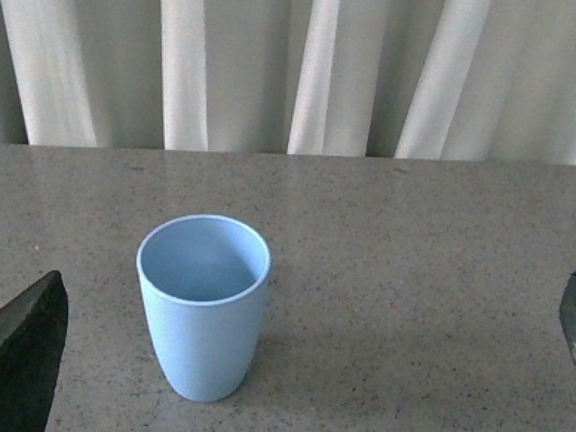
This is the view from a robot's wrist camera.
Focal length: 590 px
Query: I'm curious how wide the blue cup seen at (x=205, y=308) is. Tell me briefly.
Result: Around 7.1cm across.
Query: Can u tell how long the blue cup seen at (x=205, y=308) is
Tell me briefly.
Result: About 11.8cm.
